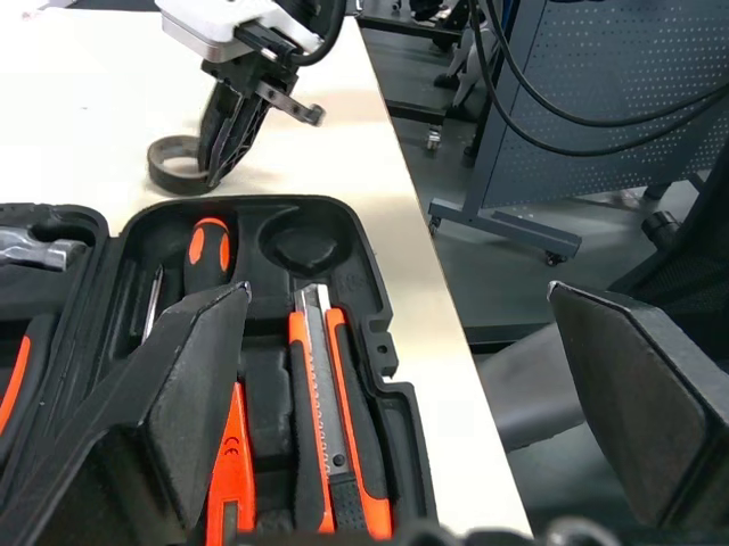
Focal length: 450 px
Which is farther out, point [349, 503] or point [682, 298]?
point [682, 298]
For this image, determine the depth of point [214, 308]. Answer in millimetres. Number only.
82
Find the distance between point [214, 308] and point [425, 279]. Answer in millimetres. Number only.
212
Please tell me the depth of point [599, 22] as seen from the camera. Answer in millimetres. Number only.
951
